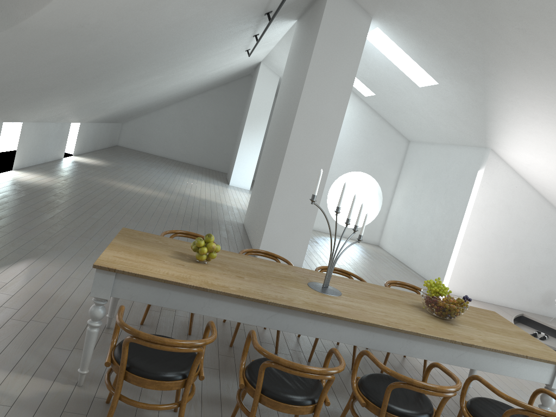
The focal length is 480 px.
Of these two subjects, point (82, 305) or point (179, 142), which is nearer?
point (82, 305)

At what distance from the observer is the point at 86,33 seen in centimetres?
466

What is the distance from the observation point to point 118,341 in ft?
11.9

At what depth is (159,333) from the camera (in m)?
3.95

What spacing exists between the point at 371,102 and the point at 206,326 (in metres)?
8.88

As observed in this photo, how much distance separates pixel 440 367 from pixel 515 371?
78 centimetres

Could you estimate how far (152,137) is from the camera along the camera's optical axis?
63.3ft

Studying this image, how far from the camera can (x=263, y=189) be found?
8.29m

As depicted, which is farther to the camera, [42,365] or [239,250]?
[239,250]

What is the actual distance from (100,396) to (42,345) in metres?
0.69

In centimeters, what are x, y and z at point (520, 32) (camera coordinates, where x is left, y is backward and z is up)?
(-243, -481, 162)

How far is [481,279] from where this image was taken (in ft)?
27.9

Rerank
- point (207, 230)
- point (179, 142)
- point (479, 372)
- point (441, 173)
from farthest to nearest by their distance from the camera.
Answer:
point (179, 142)
point (441, 173)
point (207, 230)
point (479, 372)

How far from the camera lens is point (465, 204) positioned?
8500 millimetres

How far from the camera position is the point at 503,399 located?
4497 mm

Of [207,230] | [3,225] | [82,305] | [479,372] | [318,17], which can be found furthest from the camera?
[207,230]

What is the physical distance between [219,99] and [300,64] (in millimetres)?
12232

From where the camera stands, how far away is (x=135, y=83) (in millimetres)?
9378

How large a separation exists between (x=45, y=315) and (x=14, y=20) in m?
2.27

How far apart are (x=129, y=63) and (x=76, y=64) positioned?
135 centimetres

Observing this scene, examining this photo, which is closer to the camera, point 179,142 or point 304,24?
point 304,24

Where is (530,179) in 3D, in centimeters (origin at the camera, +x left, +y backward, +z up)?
(-429, -819, 24)

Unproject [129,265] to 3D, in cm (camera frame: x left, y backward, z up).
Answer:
(91, -294, -44)
